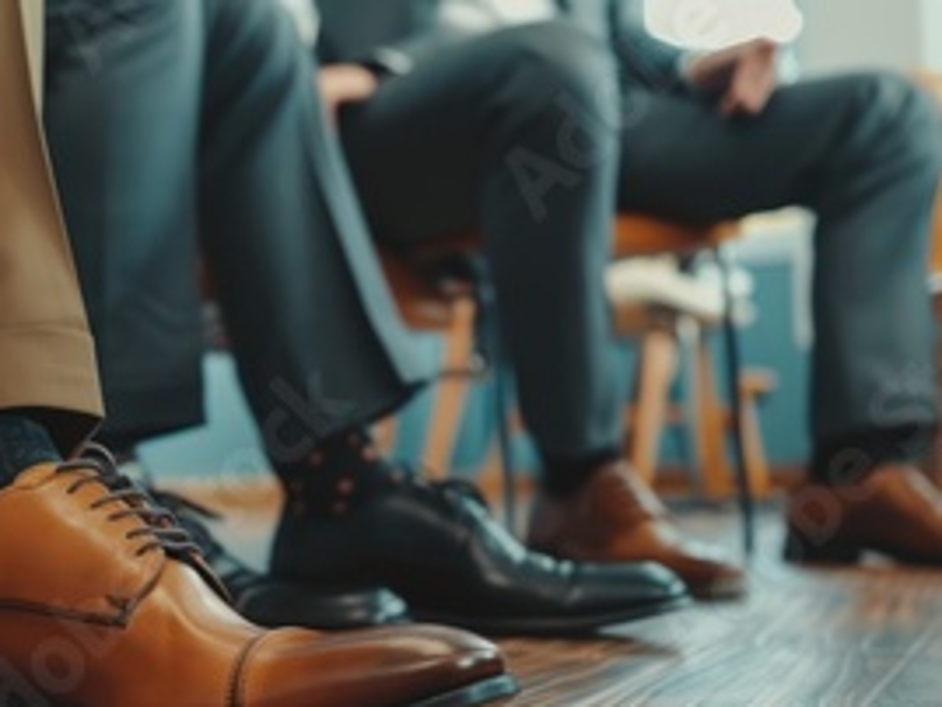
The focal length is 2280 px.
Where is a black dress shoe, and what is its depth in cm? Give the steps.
Location: (463, 565)
Opposite edges: (278, 526), (684, 603)
Apparent span = √((684 - 278)² + (603 - 526)²) = 413 px
True span ≈ 24.7 cm
Depth = focal length · true span / apparent span = 2280 · 24.7 / 413 = 136.4 cm
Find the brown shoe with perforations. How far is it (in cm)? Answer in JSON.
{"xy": [120, 638], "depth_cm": 92.1}
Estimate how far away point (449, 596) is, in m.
1.368
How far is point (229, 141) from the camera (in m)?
1.421
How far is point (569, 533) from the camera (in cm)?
164.9
